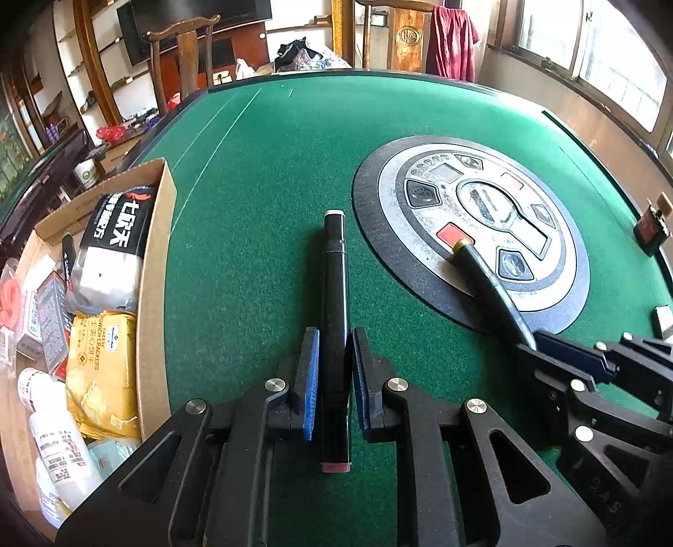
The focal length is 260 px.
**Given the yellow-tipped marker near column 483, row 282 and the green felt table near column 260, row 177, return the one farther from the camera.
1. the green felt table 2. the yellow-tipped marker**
1

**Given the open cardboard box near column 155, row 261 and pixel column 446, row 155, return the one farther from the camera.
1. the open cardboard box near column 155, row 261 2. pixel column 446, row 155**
2

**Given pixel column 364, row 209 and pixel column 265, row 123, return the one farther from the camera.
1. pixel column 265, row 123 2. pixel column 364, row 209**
1

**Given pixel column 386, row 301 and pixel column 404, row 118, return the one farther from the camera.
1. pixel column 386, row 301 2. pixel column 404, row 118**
2

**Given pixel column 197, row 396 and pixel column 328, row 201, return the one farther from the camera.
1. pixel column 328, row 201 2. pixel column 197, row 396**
1

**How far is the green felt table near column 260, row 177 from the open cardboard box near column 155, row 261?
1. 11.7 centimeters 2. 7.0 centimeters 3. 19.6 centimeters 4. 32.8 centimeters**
1

